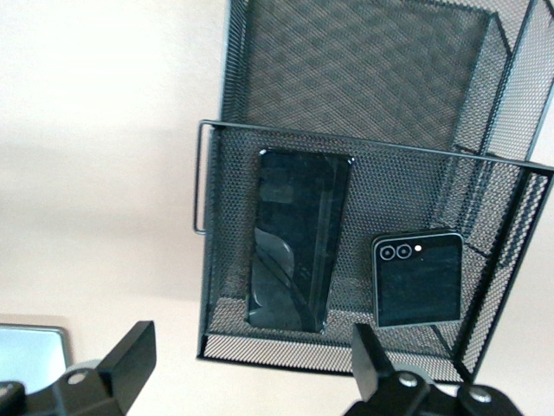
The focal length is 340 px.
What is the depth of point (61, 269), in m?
0.43
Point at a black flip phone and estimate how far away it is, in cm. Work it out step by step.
Pixel: (416, 264)
Endpoints: (374, 280), (460, 276)
Span in the image = √((460 - 374)² + (280 - 276)²) = 86 px
True span ≈ 7.0 cm
Depth = focal length · true span / span in the image = 340 · 7.0 / 86 = 27.7 cm
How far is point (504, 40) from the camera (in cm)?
32.8
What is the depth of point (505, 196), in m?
0.28
